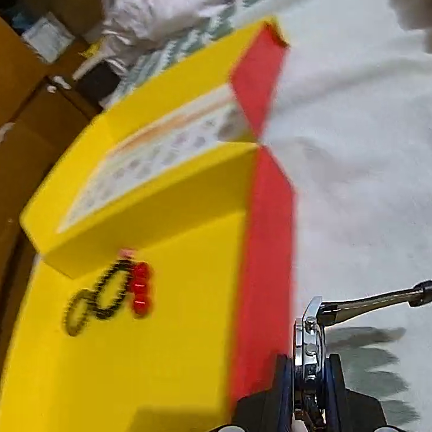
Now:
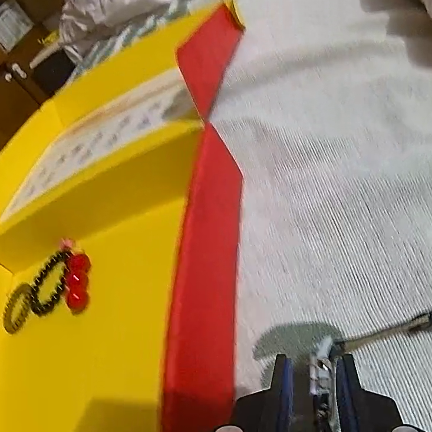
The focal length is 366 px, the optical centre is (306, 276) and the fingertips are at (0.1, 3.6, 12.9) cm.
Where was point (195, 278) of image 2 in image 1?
[254, 287]
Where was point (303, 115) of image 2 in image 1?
[349, 133]
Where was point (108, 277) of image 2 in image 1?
[171, 285]
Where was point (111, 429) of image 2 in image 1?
[173, 425]
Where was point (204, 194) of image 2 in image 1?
[260, 210]
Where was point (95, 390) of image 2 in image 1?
[158, 390]
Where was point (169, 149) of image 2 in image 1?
[226, 167]
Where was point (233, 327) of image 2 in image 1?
[291, 333]
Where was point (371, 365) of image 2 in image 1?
[413, 365]
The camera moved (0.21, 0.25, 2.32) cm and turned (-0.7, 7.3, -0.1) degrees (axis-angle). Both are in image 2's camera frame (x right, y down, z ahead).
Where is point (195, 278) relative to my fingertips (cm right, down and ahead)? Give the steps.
Same point in image 1: (254, 287)
Lens distortion: too large to triangulate
Depth by eye ~ 16.5 cm
Right of the camera ~ -5.2 cm
Down from the camera ~ 0.1 cm
Offset = (right, down, depth) - fingertips = (-5.2, 0.1, 16.5) - (0.1, 3.6, 12.9) = (-5.3, -3.5, 3.6) cm
If I closed now, would that point be between the fingertips? no
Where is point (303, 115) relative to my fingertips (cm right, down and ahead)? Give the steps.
Same point in image 1: (349, 133)
Lens distortion: too large to triangulate
Depth by eye ~ 26.3 cm
Right of the camera ~ -0.2 cm
Down from the camera ~ -12.4 cm
Offset = (right, down, depth) - fingertips = (-0.2, -12.4, 26.3) - (0.1, 3.6, 12.9) = (-0.3, -16.0, 13.4) cm
If I closed now, would that point be between the fingertips? no
